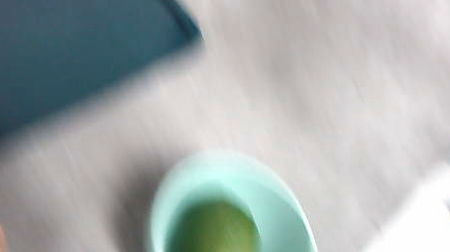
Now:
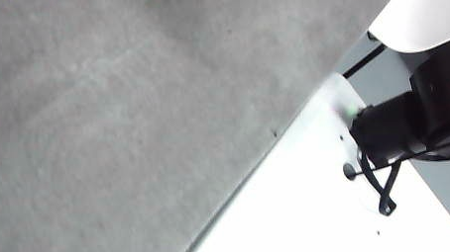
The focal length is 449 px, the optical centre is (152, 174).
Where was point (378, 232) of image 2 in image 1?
out of view
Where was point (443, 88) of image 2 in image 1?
out of view
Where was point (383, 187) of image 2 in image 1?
out of view
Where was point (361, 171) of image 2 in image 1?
out of view
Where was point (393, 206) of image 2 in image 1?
out of view
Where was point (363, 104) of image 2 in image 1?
out of view
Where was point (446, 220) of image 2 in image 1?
out of view
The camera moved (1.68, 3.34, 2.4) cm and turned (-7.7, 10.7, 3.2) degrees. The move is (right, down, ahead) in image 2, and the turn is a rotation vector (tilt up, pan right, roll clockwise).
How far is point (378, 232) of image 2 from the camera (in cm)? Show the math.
Same point in image 1: out of view, so can't triangulate
Depth ≈ 47.5 cm
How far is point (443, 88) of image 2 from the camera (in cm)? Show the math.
Same point in image 1: out of view, so can't triangulate
Depth ≈ 40.5 cm
